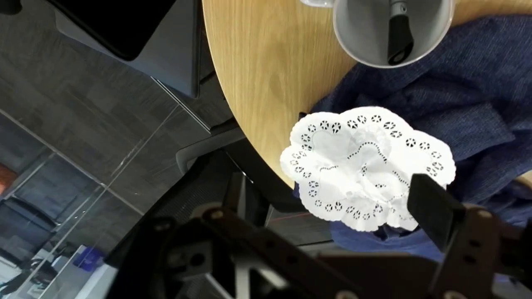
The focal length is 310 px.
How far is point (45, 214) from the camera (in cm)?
325.3
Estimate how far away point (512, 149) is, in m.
0.39
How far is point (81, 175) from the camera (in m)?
3.22
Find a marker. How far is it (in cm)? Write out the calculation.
Position in the image: (400, 39)
Endpoints: (388, 32), (411, 33)
Apparent size = √((411 − 388)² + (33 − 32)²) = 23 px
True size ≈ 1.9 cm
Depth = focal length × true size ÷ apparent size = 310 × 1.9 ÷ 23 = 25.6 cm
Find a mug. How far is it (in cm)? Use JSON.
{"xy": [361, 31], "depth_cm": 29.5}
